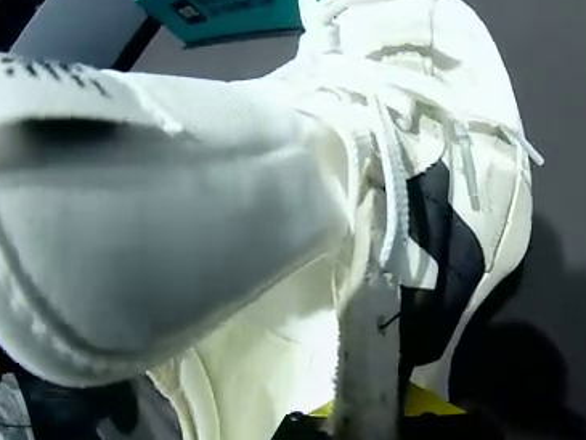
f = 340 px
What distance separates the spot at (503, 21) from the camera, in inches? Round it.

9

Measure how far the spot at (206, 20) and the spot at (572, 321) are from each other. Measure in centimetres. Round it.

54

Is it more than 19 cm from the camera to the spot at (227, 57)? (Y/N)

Y

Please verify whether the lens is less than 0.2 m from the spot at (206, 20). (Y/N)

N

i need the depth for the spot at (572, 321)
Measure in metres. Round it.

0.14

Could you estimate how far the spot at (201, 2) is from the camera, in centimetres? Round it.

38

